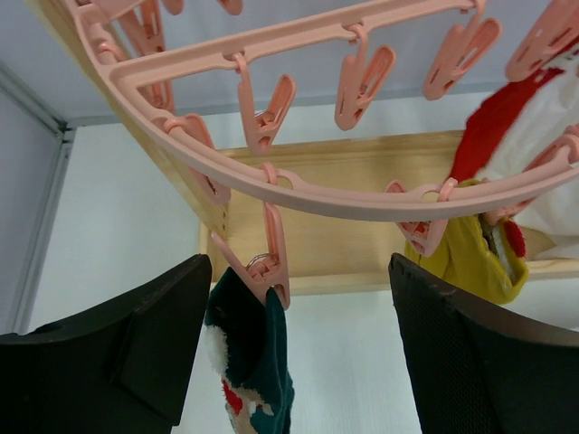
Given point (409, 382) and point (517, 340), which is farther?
point (409, 382)

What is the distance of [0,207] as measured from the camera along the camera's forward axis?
591mm

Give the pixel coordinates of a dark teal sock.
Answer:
[258, 357]

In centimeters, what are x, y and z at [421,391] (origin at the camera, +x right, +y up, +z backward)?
(4.0, -5.4, -10.9)

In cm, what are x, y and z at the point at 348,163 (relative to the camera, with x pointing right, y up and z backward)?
(9.3, 9.3, -60.3)

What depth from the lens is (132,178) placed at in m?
0.634

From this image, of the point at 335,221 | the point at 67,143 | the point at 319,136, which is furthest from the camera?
the point at 67,143

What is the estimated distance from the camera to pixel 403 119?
2.093 feet

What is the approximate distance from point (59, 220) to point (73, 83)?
247mm

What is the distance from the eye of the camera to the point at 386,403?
461 mm

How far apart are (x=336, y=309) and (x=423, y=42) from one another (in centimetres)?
45.4

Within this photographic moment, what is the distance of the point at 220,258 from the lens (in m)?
0.553

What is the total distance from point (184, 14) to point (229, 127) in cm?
19.9

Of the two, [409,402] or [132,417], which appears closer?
[132,417]

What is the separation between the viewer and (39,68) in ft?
1.955

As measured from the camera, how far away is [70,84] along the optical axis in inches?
24.89

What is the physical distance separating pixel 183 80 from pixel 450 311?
65.8 centimetres

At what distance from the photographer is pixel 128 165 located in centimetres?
64.7

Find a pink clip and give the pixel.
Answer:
(272,258)
